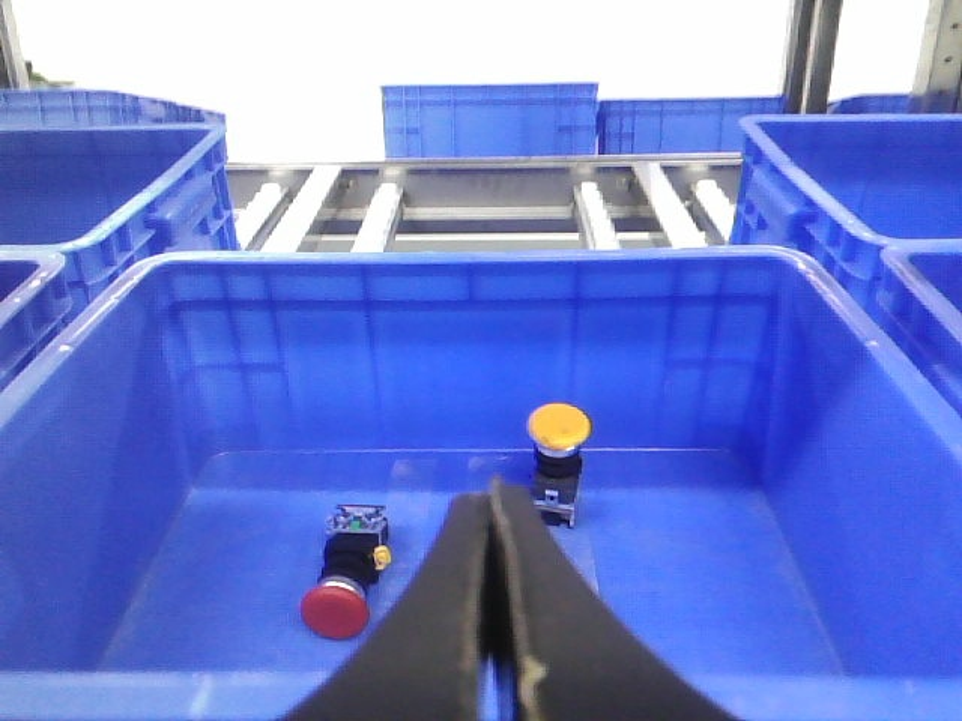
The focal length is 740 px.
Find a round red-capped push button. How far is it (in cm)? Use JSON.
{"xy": [335, 612], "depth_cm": 41.9}
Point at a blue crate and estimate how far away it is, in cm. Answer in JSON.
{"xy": [432, 120], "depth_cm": 145.8}
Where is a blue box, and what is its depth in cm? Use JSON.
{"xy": [145, 206], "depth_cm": 57.8}
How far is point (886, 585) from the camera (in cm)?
35.8
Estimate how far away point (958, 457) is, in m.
0.31
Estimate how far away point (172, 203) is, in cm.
62.1
